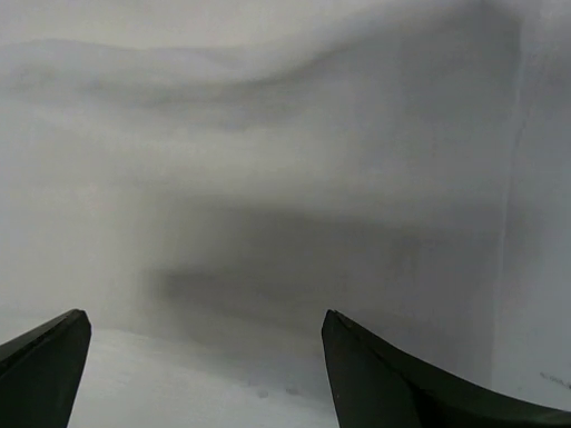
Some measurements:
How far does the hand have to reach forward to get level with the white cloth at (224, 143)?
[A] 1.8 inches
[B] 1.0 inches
A
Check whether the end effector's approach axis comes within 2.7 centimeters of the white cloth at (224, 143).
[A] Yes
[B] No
B
